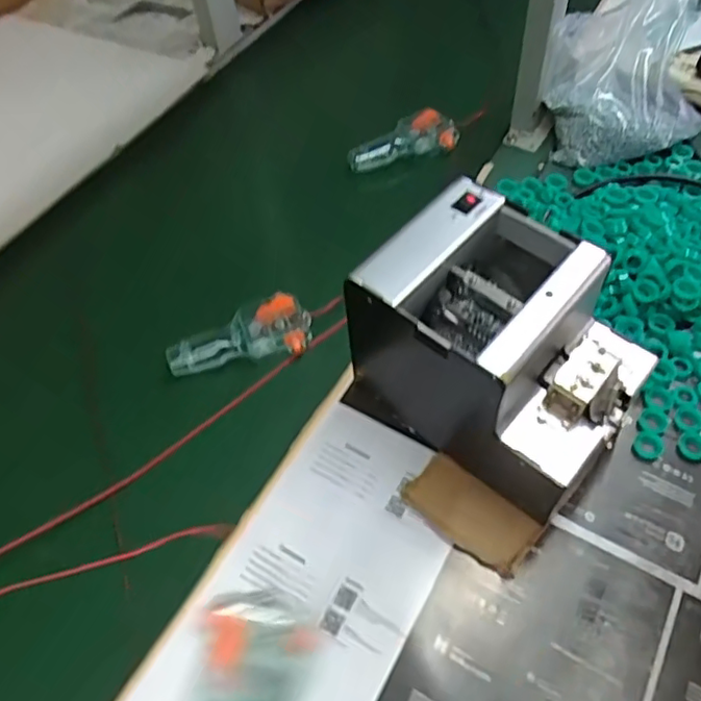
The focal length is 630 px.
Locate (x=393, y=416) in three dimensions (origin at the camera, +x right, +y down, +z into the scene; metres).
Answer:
(0.035, 0.053, 0.510)

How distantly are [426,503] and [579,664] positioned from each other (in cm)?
14.2

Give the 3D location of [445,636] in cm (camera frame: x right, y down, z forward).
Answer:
(6.4, 19.2, 42.7)

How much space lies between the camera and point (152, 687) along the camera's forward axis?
0.43 metres

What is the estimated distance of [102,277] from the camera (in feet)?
3.64

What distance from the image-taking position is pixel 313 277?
1.12 meters

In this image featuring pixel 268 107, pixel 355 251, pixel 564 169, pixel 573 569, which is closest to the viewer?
pixel 573 569

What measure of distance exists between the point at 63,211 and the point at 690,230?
910 mm

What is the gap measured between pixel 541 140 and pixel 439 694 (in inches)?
22.11

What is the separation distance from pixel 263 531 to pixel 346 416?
11.1 cm

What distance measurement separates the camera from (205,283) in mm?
1142

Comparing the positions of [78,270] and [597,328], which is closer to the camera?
[597,328]

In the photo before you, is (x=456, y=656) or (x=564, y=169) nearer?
(x=456, y=656)

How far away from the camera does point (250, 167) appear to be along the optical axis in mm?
971

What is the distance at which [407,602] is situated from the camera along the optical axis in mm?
440

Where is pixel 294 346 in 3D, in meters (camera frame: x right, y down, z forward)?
(-0.049, -0.004, 0.557)

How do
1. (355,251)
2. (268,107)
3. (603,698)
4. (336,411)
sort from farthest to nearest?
(355,251), (268,107), (336,411), (603,698)

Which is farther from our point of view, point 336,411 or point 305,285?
point 305,285

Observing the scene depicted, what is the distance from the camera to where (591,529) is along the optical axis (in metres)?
0.46

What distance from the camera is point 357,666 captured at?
0.42 m

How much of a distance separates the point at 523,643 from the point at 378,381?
0.21 metres

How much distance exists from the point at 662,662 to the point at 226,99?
0.81 m

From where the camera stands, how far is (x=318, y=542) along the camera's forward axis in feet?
1.51
